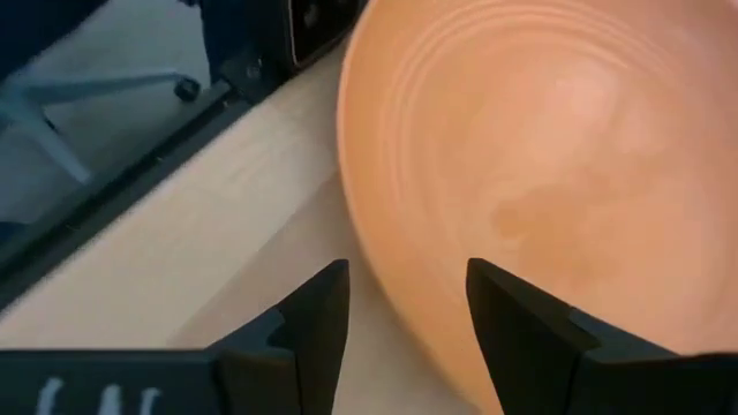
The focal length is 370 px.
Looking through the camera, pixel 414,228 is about 15.6 cm away.
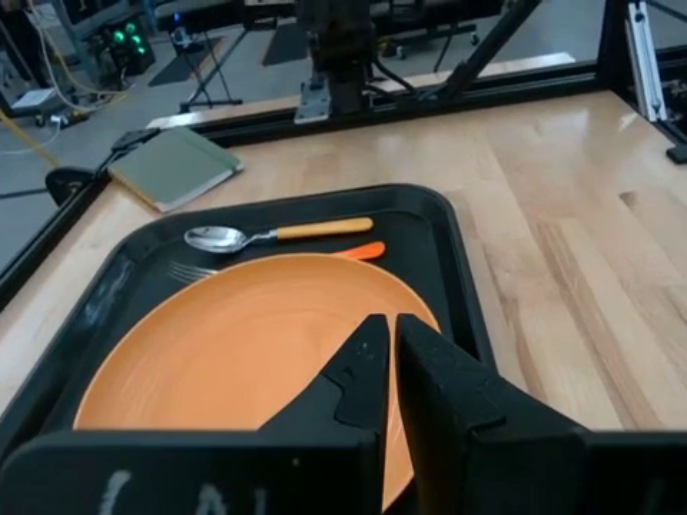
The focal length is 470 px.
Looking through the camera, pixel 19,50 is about 403.5 cm away.
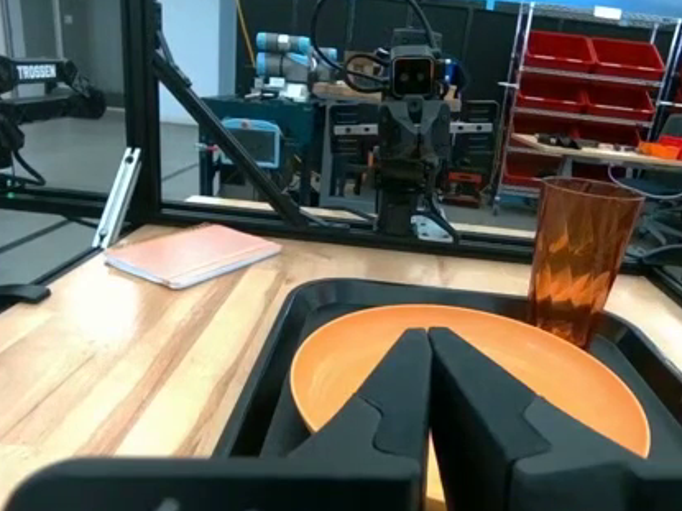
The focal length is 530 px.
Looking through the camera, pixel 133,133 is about 72.2 cm away.
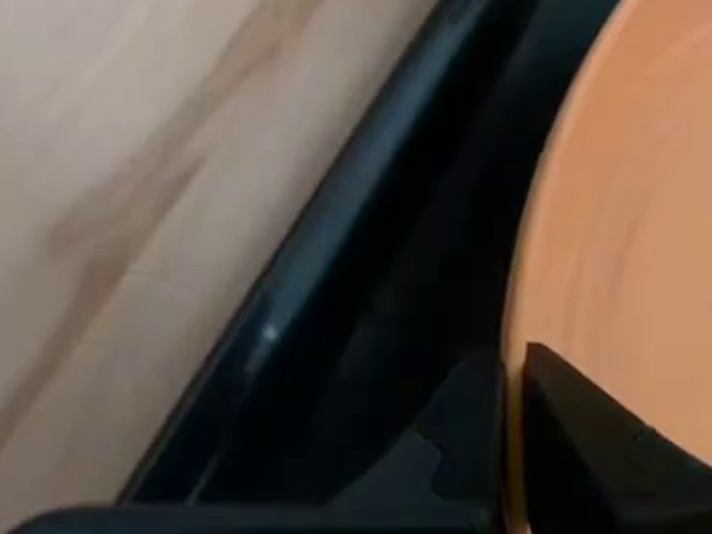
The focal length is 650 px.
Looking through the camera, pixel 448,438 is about 7.0 cm away.
